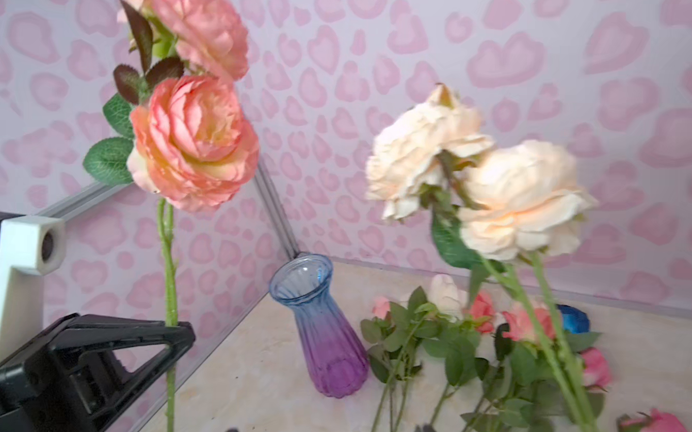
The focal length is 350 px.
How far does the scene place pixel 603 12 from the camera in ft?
1.489

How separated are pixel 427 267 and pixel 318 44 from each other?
19.26 inches

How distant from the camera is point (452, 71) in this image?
575mm

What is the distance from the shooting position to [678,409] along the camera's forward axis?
43.0cm

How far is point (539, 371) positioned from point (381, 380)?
0.227 metres

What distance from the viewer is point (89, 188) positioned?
610mm

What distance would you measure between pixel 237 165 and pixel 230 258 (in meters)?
0.747

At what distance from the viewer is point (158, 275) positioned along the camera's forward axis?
739mm

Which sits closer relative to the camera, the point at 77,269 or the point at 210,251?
the point at 77,269

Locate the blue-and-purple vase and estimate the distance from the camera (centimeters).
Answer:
(326, 346), 51.8 centimeters

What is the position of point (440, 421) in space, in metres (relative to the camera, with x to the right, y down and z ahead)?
(0.136, 0.281, 0.489)

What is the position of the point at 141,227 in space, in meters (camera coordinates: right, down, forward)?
(-0.437, 0.024, 0.709)

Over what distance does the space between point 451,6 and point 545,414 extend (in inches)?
21.41

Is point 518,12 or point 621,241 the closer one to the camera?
point 518,12

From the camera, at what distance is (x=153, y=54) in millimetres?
199

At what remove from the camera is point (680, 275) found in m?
0.536

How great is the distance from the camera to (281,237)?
100.8cm

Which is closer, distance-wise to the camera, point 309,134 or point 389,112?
point 389,112
